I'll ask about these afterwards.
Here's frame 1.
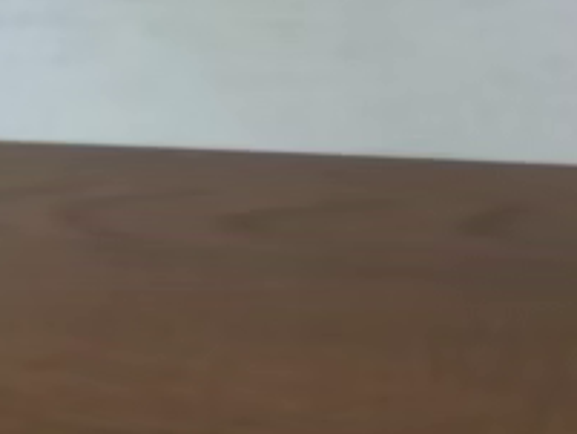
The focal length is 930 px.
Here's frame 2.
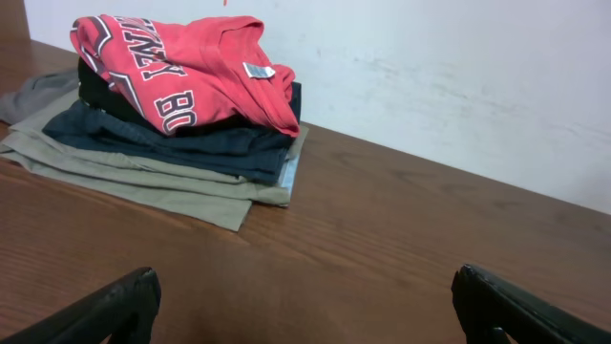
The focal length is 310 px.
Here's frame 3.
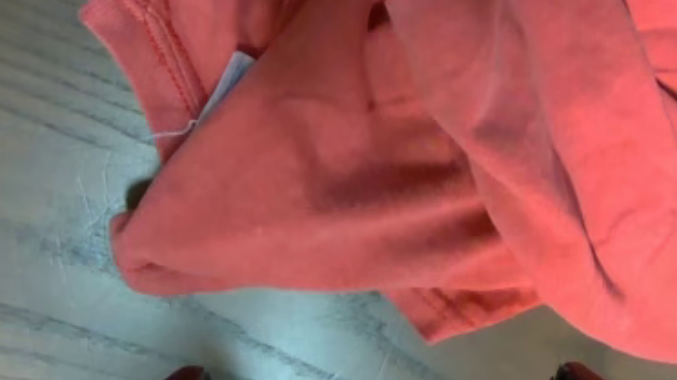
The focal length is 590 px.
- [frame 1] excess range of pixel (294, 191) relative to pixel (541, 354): 16 cm.
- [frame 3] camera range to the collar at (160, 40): 20 cm.
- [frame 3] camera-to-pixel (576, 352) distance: 26 cm.
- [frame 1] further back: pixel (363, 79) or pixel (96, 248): Pixel (363, 79).
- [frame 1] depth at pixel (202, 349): 43 cm.
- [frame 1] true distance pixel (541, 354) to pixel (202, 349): 15 cm.
